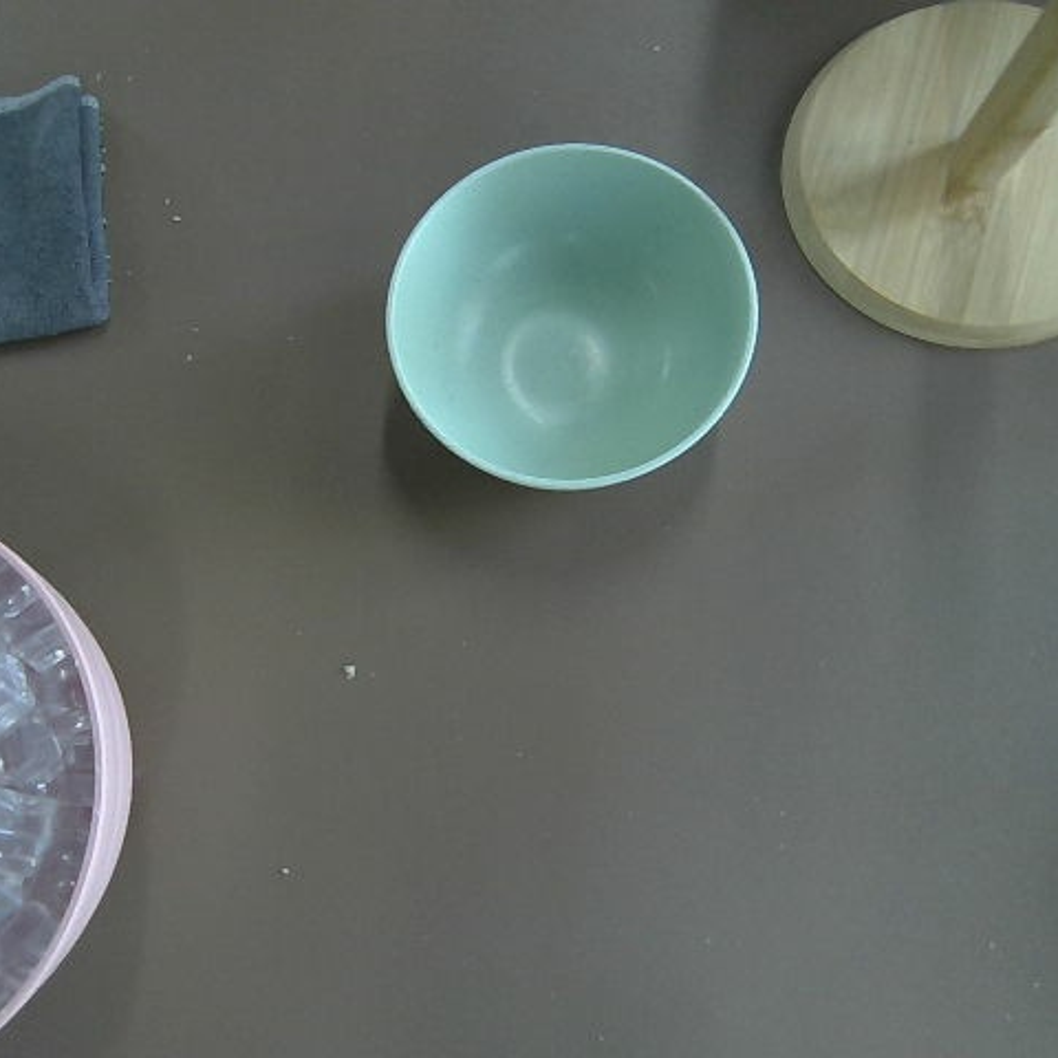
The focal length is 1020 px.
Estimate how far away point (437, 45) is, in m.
0.47
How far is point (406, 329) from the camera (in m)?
0.39
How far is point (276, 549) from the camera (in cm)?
43.0
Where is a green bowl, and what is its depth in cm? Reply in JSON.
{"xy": [569, 311], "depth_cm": 41.8}
